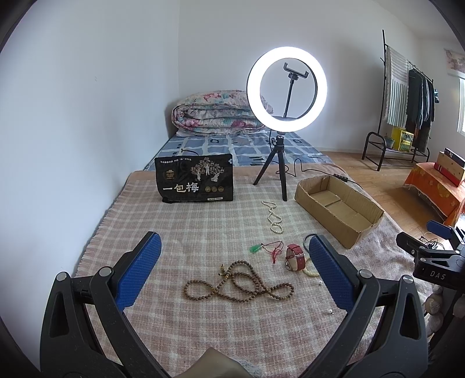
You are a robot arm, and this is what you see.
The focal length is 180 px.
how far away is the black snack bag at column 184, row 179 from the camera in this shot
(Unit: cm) Roughly 52.5 centimetres.
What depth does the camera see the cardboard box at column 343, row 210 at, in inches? I'd say 19.2 inches.
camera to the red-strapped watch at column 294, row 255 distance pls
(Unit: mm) 317 millimetres from the camera.
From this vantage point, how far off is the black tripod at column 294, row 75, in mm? It's roughly 402 millimetres from the lens.
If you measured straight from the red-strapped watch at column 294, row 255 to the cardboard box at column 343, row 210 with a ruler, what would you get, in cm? Roughly 29.2 centimetres in a straight line.
